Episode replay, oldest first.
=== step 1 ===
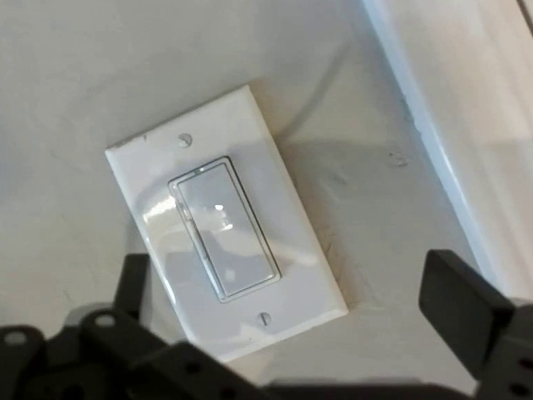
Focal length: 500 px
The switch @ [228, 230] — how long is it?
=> 2.6 inches
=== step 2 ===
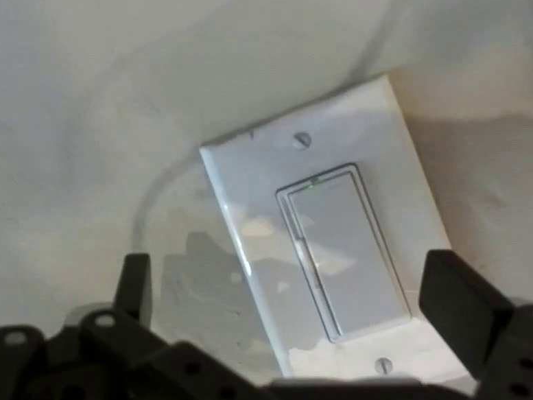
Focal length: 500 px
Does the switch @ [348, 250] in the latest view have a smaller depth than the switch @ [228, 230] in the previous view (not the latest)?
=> yes
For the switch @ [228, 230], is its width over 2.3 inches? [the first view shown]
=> no
